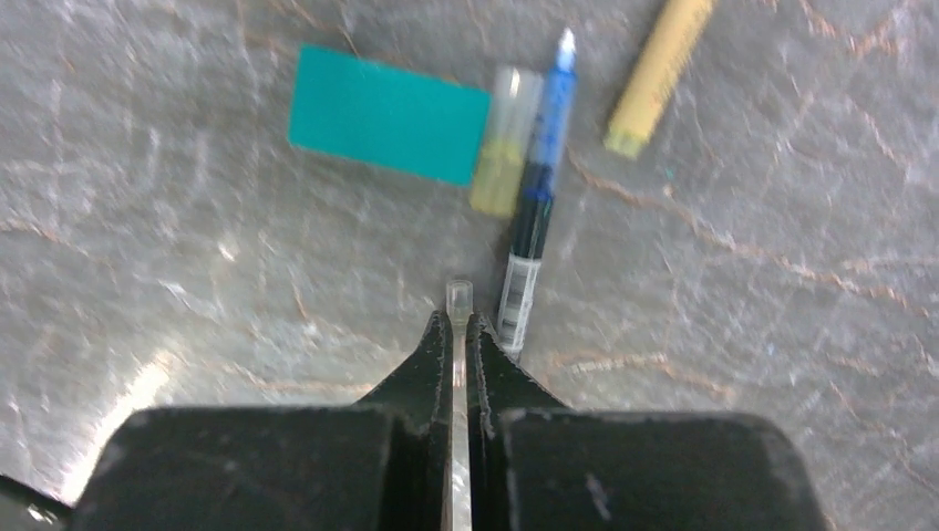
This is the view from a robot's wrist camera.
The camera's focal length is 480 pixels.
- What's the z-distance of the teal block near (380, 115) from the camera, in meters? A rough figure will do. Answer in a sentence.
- The teal block near (380, 115) has a depth from the camera of 0.12 meters.
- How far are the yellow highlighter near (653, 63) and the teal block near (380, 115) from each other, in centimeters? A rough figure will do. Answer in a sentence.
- The actual distance between the yellow highlighter near (653, 63) and the teal block near (380, 115) is close to 7 centimeters.
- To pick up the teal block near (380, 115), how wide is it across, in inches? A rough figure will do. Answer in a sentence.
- The teal block near (380, 115) is approximately 1 inch in width.
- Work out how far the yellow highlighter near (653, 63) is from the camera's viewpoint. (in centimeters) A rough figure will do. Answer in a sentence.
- From the lens, the yellow highlighter near (653, 63) is about 13 centimeters away.
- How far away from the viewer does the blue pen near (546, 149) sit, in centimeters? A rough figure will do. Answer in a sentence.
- The camera sees the blue pen near (546, 149) at a depth of 14 centimeters.
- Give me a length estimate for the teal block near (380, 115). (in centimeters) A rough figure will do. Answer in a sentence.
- Judging from the image, the teal block near (380, 115) is about 5 centimeters long.
